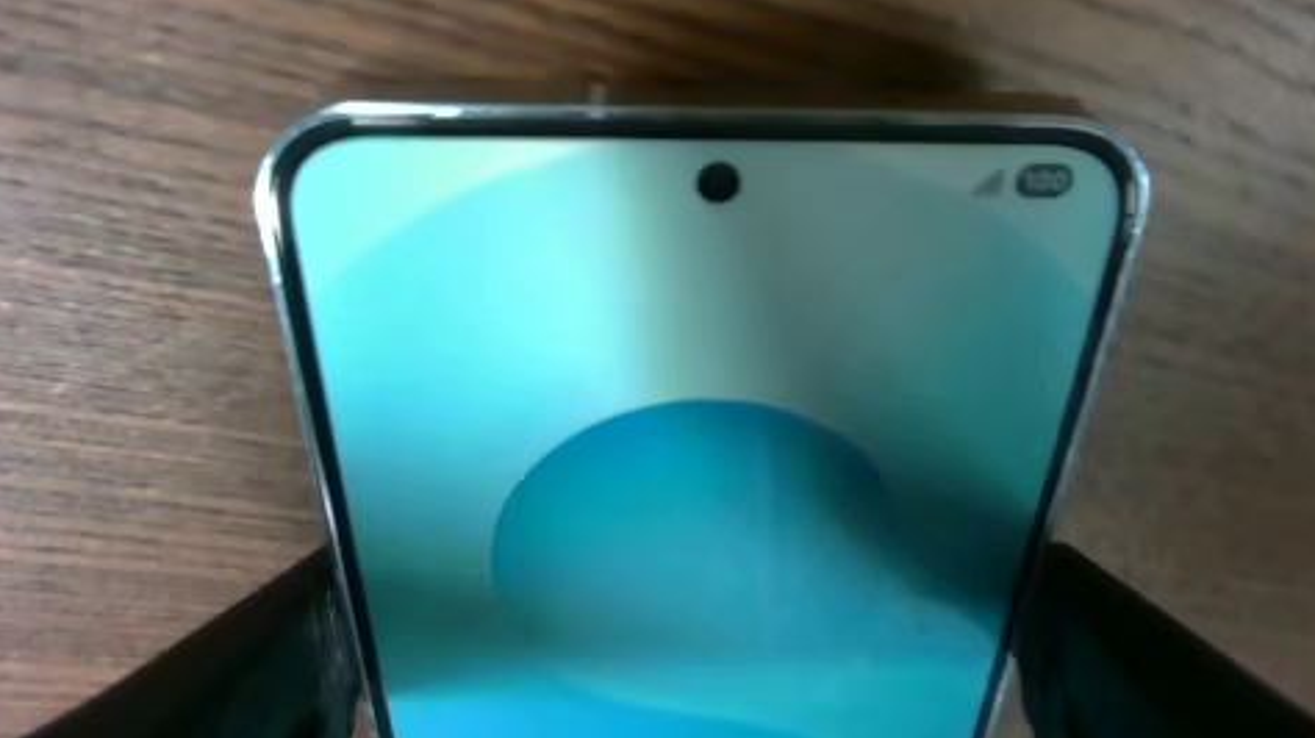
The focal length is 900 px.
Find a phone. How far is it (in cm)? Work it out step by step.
Location: (692, 337)
Opposite edges: (309, 435), (1075, 435)
Size in pixels = 1075 − 309 = 766 px
True size ≈ 6.8 cm
Distance from the camera = focal length × true size / size in pixels = 900 × 6.8 / 766 = 8.0 cm
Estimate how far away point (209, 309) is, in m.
0.081
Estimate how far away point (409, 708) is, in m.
0.093
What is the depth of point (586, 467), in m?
0.080
